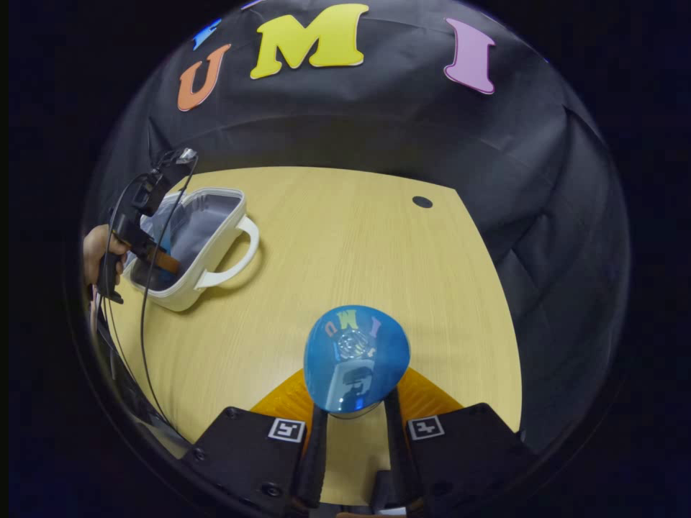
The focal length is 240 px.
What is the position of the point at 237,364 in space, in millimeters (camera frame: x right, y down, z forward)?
(-141, 151, 255)

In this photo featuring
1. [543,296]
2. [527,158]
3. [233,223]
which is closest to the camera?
[233,223]

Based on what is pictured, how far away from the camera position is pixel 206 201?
1.378 feet

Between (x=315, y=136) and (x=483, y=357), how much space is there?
0.731 m

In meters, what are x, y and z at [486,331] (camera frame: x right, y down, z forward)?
(0.226, 0.125, 0.311)

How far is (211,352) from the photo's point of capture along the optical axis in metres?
0.263

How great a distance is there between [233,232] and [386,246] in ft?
0.901

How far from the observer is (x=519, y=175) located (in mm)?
567

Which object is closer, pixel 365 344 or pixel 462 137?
pixel 365 344

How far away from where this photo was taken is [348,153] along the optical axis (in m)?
0.653

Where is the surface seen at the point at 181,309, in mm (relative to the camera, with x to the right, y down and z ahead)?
(-249, 79, 286)

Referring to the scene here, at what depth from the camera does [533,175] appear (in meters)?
0.547

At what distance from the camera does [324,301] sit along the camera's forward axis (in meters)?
0.339

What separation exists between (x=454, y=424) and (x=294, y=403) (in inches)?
2.67

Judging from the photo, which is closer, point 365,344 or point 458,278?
point 365,344

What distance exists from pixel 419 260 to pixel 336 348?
0.356 meters

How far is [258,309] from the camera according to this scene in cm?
32.4

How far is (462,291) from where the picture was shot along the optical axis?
14.50 inches

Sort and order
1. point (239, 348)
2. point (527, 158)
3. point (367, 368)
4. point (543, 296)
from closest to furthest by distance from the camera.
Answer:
point (367, 368)
point (239, 348)
point (527, 158)
point (543, 296)

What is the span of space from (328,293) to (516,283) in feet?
2.891

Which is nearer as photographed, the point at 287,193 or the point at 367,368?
the point at 367,368

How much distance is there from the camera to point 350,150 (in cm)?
64.4
